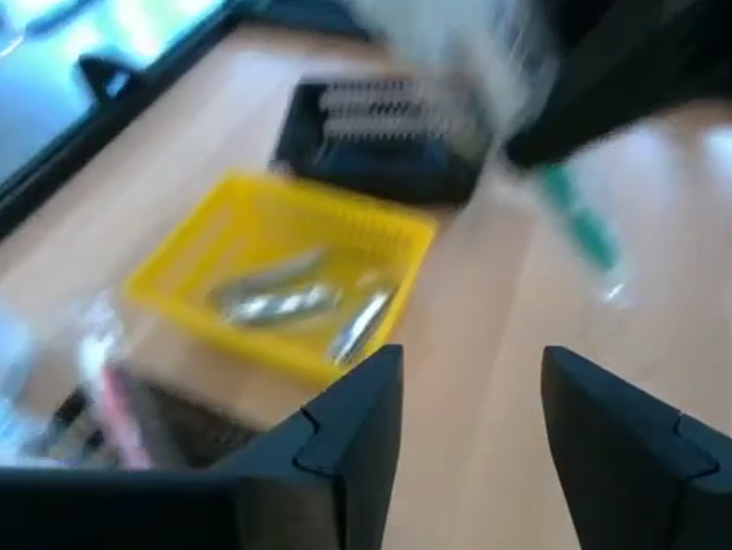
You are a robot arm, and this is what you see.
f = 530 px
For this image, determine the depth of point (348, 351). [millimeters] 327mm
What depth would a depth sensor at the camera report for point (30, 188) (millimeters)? 446mm
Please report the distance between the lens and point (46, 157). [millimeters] 468mm
